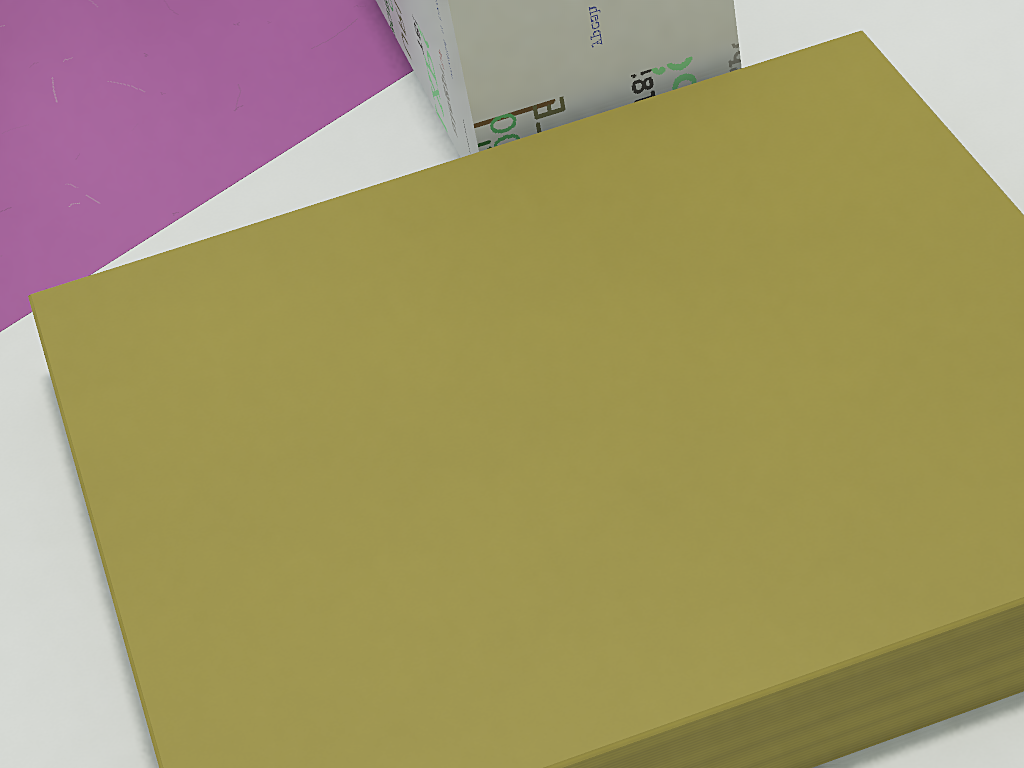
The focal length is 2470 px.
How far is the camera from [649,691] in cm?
44.0

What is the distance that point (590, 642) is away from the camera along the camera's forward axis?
1.481ft

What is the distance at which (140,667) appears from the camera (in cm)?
46.5

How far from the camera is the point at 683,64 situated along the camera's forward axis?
588 millimetres

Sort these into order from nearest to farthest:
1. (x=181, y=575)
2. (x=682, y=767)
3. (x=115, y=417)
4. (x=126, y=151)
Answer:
(x=682, y=767)
(x=181, y=575)
(x=115, y=417)
(x=126, y=151)

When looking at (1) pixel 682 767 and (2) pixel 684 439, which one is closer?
(1) pixel 682 767

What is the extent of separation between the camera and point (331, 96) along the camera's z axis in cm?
65.1

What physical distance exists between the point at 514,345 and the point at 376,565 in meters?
0.067

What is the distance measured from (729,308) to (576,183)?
0.061m

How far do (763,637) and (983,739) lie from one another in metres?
0.045

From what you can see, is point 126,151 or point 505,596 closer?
point 505,596

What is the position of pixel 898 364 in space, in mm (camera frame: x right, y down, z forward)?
(78, -4, 496)

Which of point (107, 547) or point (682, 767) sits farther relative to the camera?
point (107, 547)

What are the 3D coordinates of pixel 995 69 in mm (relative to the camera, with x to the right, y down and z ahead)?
(120, -78, 612)

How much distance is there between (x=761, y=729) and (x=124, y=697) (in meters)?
0.133

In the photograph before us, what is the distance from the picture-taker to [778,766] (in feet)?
1.471

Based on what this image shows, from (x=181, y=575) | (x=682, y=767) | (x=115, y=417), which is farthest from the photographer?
(x=115, y=417)

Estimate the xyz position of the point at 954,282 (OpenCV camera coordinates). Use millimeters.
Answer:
(92, -21, 513)

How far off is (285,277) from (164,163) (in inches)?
4.00

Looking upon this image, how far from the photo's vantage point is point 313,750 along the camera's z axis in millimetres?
442

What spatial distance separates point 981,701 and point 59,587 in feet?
0.639

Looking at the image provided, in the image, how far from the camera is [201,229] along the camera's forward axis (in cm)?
61.5

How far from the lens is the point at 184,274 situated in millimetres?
559
